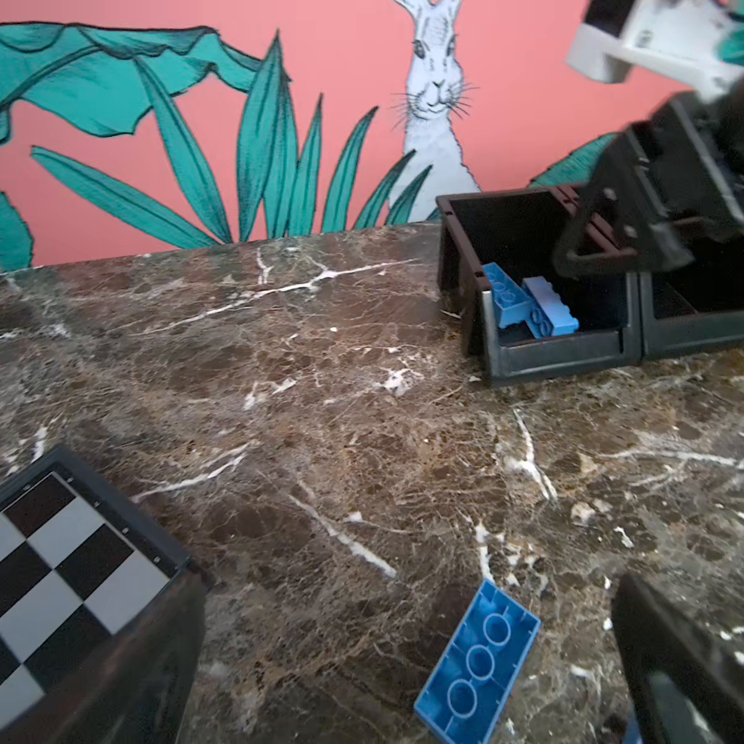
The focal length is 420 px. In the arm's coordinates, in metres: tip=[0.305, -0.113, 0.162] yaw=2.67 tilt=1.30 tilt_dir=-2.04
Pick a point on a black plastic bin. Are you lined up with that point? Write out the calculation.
Black plastic bin: at (504, 228)
Where the gripper would land if it went straight down: (400, 729)
Offset right in the image: about 0.105 m
Offset up in the image: about 0.352 m
Image right, in the arm's axes = (cos(yaw), sin(yaw)) = (cos(2.67), sin(2.67)) = (-0.891, 0.454)
Image up, in the arm's axes = (-sin(yaw), cos(yaw)) = (-0.454, -0.891)
Move = offset right * image right + offset up * image up = 0.105 * (-0.891, 0.454) + 0.352 * (-0.454, -0.891) = (-0.253, -0.266) m
Target = tip + move = (0.305, -0.113) + (-0.253, -0.266) = (0.052, -0.379) m
Length of the move = sqrt((-0.253)^2 + (-0.266)^2) = 0.367 m
Lined up (within 0.02 m)? 0.367 >= 0.02, so no
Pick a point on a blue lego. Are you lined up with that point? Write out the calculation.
Blue lego: at (471, 683)
Where the gripper would land if it went straight down: (400, 729)
Offset right in the image: about 0.033 m
Offset up in the image: about 0.012 m
Image right, in the arm's axes = (cos(yaw), sin(yaw)) = (cos(2.67), sin(2.67)) = (-0.891, 0.454)
Image up, in the arm's axes = (-sin(yaw), cos(yaw)) = (-0.454, -0.891)
Move = offset right * image right + offset up * image up = 0.033 * (-0.891, 0.454) + 0.012 * (-0.454, -0.891) = (-0.035, 0.004) m
Target = tip + move = (0.305, -0.113) + (-0.035, 0.004) = (0.270, -0.109) m
Length of the move = sqrt((-0.035)^2 + 0.004^2) = 0.035 m
Lined up (within 0.02 m)? 0.035 >= 0.02, so no
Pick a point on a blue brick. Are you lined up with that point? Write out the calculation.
Blue brick: at (512, 301)
Where the gripper would land if it went straight down: (400, 729)
Offset right in the image: about 0.100 m
Offset up in the image: about 0.268 m
Image right, in the arm's axes = (cos(yaw), sin(yaw)) = (cos(2.67), sin(2.67)) = (-0.891, 0.454)
Image up, in the arm's axes = (-sin(yaw), cos(yaw)) = (-0.454, -0.891)
Move = offset right * image right + offset up * image up = 0.100 * (-0.891, 0.454) + 0.268 * (-0.454, -0.891) = (-0.211, -0.193) m
Target = tip + move = (0.305, -0.113) + (-0.211, -0.193) = (0.094, -0.306) m
Length of the move = sqrt((-0.211)^2 + (-0.193)^2) = 0.286 m
Lined up (within 0.02 m)? 0.286 >= 0.02, so no
